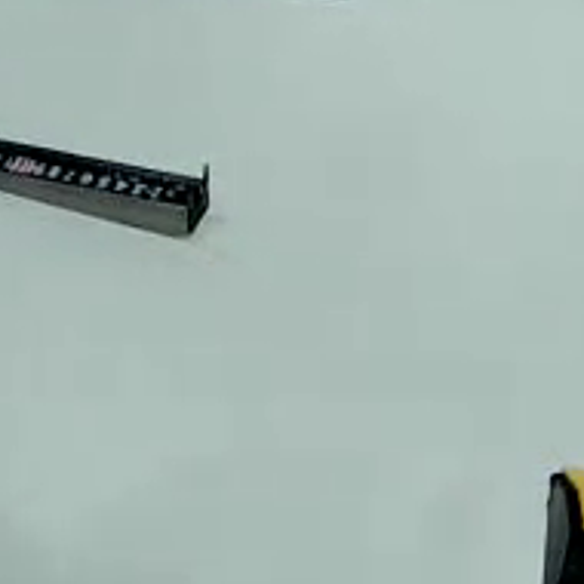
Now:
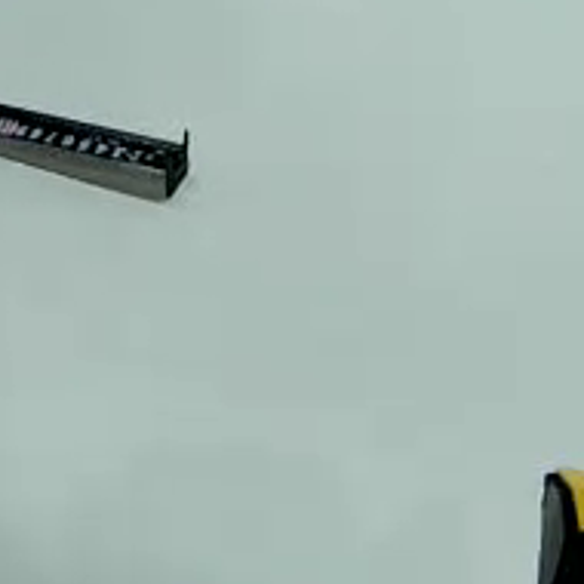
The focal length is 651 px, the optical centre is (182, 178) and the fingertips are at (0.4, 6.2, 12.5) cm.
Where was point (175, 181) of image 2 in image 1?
[196, 216]
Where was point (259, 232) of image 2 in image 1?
[280, 262]
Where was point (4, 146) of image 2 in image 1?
[22, 184]
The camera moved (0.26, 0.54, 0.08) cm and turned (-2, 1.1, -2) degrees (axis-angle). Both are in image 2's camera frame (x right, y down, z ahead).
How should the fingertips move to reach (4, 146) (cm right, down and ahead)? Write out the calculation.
Same point in image 1: (22, 184)
Lens distortion: small
With the camera's turn undone = (22, 184) rotated by (2, -1.1, 2) degrees = (9, 155)
Shift in y = 155 - 146 = 9 px, too small to triangulate
Depth by eye ≈ 33.9 cm
Right of the camera ≈ -9.5 cm
Down from the camera ≈ -1.7 cm
Offset = (right, down, depth) - fingertips = (-9.5, -1.7, 33.9) - (0.4, 6.2, 12.5) = (-9.9, -7.9, 21.4) cm
If I closed now, would that point be between the fingertips? no
